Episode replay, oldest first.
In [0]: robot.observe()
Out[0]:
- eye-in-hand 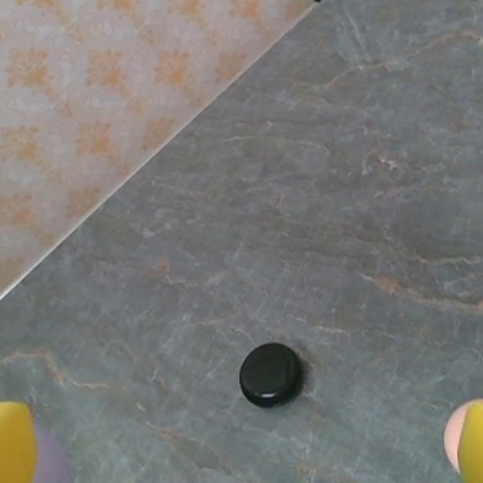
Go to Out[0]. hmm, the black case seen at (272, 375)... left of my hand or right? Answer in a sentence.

The lateral correction needed for the black case seen at (272, 375) is to the right.

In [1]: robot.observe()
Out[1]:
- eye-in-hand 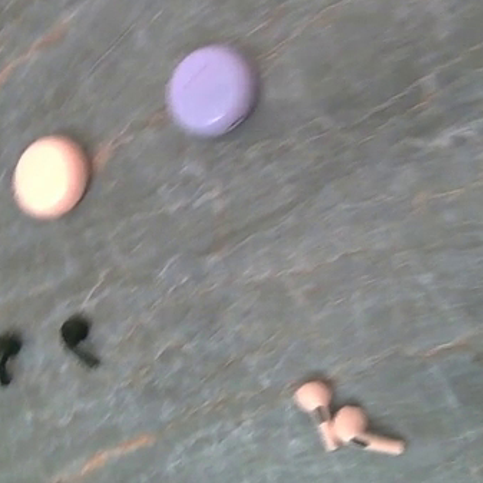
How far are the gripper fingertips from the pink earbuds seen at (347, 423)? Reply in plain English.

Straight-line range from the fingertips to the pink earbuds seen at (347, 423): 181 mm.

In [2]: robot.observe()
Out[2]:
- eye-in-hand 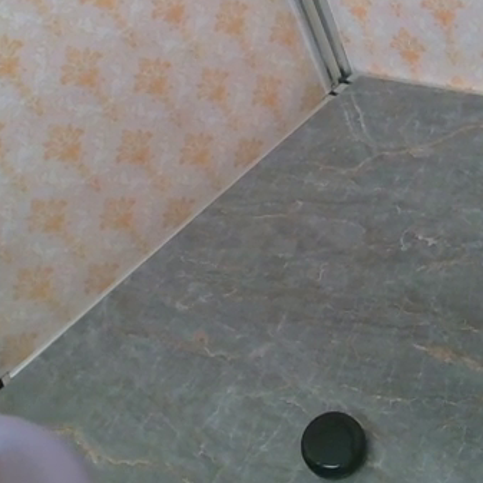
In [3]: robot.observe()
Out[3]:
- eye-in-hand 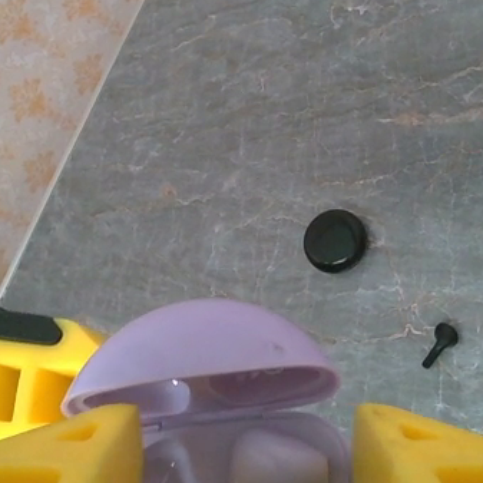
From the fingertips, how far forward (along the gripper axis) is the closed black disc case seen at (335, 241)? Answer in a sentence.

Moving straight along its axis, the tool tip reaches the level of the closed black disc case seen at (335, 241) after 299 mm.

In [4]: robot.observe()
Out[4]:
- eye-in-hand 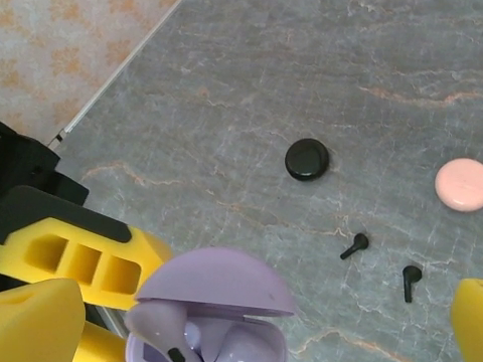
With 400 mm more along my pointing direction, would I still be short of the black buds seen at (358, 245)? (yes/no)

No.

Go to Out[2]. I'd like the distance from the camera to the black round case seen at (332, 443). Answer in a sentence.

The distance between the lens and the black round case seen at (332, 443) is 410 mm.

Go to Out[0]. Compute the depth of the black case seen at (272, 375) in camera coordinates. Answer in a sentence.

The black case seen at (272, 375) lies at roughly 410 mm from the camera.

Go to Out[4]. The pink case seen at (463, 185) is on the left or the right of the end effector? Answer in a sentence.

Aligning the TCP with the pink case seen at (463, 185) requires a shift to the right.

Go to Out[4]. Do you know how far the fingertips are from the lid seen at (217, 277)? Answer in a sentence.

The separation between the fingertips and the lid seen at (217, 277) measures 22 mm.

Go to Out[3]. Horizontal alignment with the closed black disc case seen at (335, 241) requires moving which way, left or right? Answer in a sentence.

To reach the closed black disc case seen at (335, 241), the hand has to go right.

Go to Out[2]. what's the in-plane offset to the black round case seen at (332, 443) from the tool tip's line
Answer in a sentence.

In the plane perpendicular to the gripper's axis, the tool must move to align with the black round case seen at (332, 443) by 64 mm right and 256 mm down.

